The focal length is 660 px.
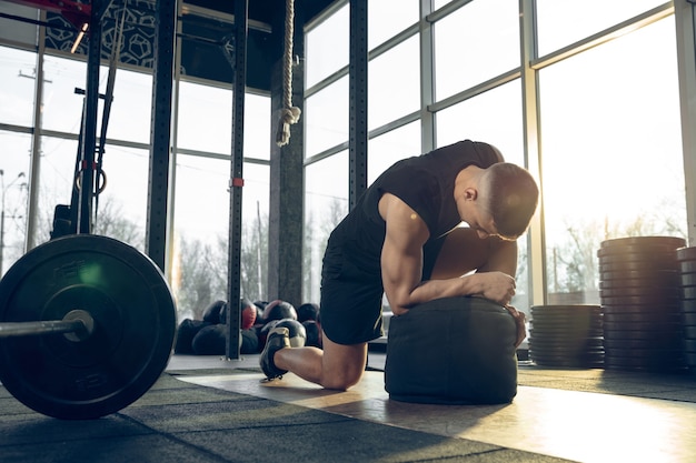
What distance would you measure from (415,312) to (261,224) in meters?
6.52

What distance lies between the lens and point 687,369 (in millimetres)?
3471

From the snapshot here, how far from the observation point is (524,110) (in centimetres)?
499

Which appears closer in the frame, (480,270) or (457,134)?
(480,270)

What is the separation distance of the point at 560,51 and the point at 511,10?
707mm

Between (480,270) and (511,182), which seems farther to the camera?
(480,270)

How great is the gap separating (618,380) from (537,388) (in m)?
0.66

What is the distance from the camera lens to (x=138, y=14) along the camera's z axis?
7.70m

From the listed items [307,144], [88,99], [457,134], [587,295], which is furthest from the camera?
[307,144]

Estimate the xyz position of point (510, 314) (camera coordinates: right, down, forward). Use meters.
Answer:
(0.48, 0.25, 1.95)

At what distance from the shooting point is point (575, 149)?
184 inches

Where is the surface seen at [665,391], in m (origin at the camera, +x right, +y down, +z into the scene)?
(1.19, 0.60, 2.46)

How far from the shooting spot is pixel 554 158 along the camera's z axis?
4.84 m

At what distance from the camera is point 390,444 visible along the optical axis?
52.3 inches

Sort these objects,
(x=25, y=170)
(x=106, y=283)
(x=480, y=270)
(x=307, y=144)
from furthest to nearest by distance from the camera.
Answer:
(x=307, y=144) → (x=25, y=170) → (x=480, y=270) → (x=106, y=283)

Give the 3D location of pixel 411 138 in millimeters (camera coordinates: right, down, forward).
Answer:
(618, -903, 6359)

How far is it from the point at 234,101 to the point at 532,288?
2491 millimetres

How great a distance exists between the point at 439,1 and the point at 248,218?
11.7 ft

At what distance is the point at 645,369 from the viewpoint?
348cm

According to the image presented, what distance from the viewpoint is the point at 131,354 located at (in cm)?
162

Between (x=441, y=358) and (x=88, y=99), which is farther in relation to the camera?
(x=88, y=99)

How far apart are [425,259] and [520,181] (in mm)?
552

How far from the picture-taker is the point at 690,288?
3.25m
